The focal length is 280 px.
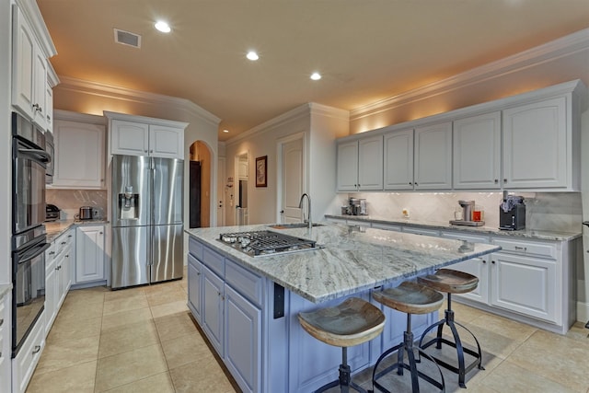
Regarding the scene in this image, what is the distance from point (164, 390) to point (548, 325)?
10.7 feet

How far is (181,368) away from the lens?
198 centimetres

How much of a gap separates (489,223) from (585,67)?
5.71 feet

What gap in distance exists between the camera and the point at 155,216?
3.73 meters

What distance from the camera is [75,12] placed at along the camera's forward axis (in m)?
2.34

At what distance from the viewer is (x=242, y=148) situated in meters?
6.90

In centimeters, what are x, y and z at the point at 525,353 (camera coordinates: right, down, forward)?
(182, 123, 216)

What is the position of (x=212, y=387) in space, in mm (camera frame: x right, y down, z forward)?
(-531, 1235, 1777)

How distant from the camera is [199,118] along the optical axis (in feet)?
16.4

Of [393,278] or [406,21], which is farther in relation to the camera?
[406,21]

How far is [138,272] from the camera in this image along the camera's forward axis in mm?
3666

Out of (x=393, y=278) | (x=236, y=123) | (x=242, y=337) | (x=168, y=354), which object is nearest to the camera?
(x=393, y=278)

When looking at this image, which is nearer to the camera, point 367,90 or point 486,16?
point 486,16

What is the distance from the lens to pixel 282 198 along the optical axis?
5508 millimetres

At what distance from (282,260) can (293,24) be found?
2140 mm

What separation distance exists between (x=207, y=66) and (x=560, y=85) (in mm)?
3593

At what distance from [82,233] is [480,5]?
477cm

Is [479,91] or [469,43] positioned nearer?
[469,43]

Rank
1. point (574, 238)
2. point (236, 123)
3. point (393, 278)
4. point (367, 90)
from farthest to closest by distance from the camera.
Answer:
point (236, 123) → point (367, 90) → point (574, 238) → point (393, 278)

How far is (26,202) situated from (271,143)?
14.3 ft

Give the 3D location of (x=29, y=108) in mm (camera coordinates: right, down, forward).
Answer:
(-1786, -596, 1860)

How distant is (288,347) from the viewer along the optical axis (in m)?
1.47

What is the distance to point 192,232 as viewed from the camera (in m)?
2.56
